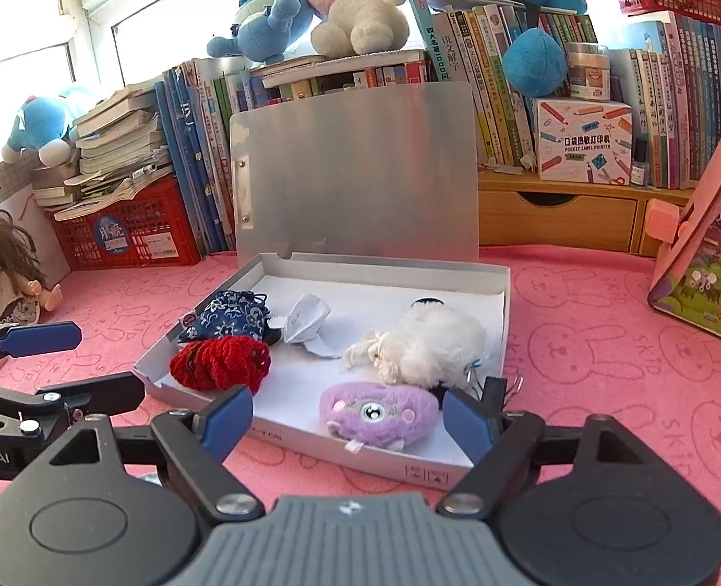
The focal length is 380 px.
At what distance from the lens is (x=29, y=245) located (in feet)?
1.61

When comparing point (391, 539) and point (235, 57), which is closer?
point (391, 539)

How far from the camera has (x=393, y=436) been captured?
0.22 meters

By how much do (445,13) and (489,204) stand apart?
25.1 centimetres

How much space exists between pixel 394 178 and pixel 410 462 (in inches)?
12.49

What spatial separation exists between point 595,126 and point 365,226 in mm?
301

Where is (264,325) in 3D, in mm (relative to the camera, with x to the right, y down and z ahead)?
(-93, 31, 369)

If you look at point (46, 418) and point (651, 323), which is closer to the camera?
point (46, 418)

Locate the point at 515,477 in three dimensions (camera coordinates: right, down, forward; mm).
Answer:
(30, 36, 65)

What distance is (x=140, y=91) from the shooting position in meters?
0.42

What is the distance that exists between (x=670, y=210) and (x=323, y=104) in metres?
0.41

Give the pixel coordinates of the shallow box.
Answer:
(504,300)

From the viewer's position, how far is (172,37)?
23.99 inches

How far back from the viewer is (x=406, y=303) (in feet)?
1.28

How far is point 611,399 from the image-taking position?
25.1 centimetres

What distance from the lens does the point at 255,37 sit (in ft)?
1.40

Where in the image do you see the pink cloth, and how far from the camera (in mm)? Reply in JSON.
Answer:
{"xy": [591, 342], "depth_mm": 306}

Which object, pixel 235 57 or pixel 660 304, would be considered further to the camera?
pixel 235 57

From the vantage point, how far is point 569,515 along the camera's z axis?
0.05 meters
